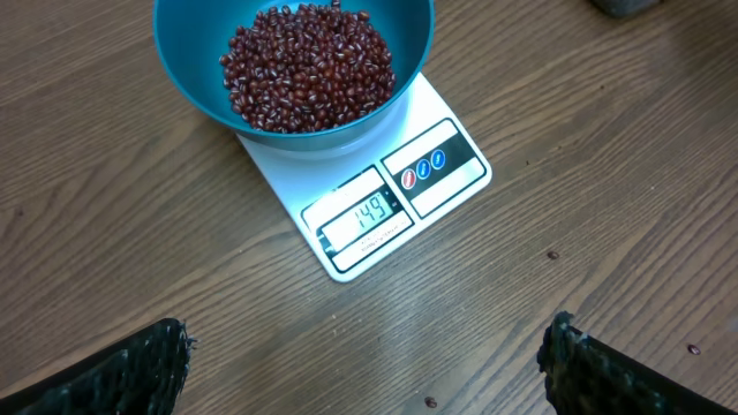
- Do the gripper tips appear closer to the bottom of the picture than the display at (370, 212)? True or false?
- true
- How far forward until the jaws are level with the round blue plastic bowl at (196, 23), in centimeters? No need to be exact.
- approximately 21 cm
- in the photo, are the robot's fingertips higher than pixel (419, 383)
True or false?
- true
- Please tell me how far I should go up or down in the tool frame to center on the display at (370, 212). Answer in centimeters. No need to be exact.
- down by 5 cm
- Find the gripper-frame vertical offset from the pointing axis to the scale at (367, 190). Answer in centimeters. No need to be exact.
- down by 4 cm
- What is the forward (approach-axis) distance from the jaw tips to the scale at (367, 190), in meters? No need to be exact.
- approximately 0.19 m
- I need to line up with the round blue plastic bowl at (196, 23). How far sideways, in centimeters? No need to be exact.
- left by 12 cm
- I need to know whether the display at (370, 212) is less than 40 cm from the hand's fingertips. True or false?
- true
